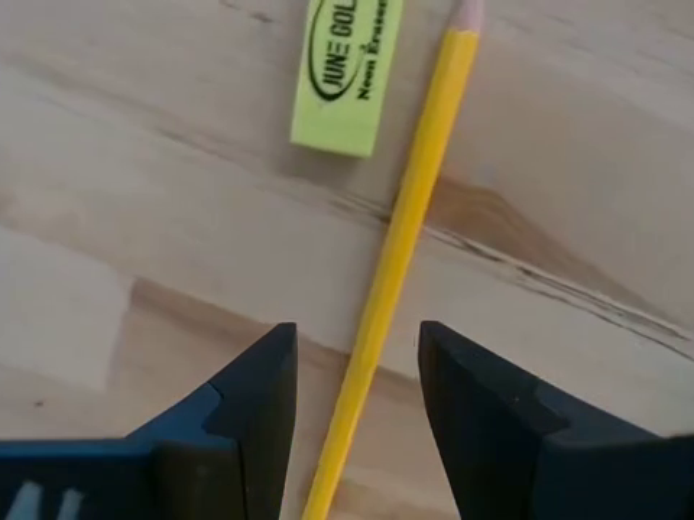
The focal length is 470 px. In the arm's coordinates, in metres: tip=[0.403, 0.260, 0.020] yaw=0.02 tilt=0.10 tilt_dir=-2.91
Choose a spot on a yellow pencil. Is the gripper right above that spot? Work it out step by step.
Yellow pencil: at (405, 233)
Where the gripper would land: (366, 308)
Offset right in the picture ≈ 0.008 m
Offset up in the picture ≈ 0.022 m
Picture right, in the arm's axes = (cos(yaw), sin(yaw)) = (cos(0.02), sin(0.02)) = (1.000, 0.020)
Picture up, in the arm's axes = (-sin(yaw), cos(yaw)) = (-0.020, 1.000)
Move = offset right × picture right + offset up × picture up = 0.008 × (1.000, 0.020) + 0.022 × (-0.020, 1.000) = (0.008, 0.022) m
Goal = tip + move = (0.403, 0.260) + (0.008, 0.022) = (0.411, 0.282) m
Length of the move = √(0.008² + 0.022²) = 0.023 m
Lined up (within 0.02 m)? 0.023 ≥ 0.02, so no
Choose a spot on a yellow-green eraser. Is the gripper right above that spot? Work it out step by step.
Yellow-green eraser: at (347, 72)
Where the gripper would land: (366, 308)
Offset right in the picture ≈ -0.006 m
Offset up in the picture ≈ 0.058 m
Picture right, in the arm's axes = (cos(yaw), sin(yaw)) = (cos(0.02), sin(0.02)) = (1.000, 0.020)
Picture up, in the arm's axes = (-sin(yaw), cos(yaw)) = (-0.020, 1.000)
Move = offset right × picture right + offset up × picture up = -0.006 × (1.000, 0.020) + 0.058 × (-0.020, 1.000) = (-0.007, 0.058) m
Goal = tip + move = (0.403, 0.260) + (-0.007, 0.058) = (0.396, 0.318) m
Length of the move = √((-0.007)² + 0.058²) = 0.058 m
Lined up (within 0.02 m)? 0.058 ≥ 0.02, so no
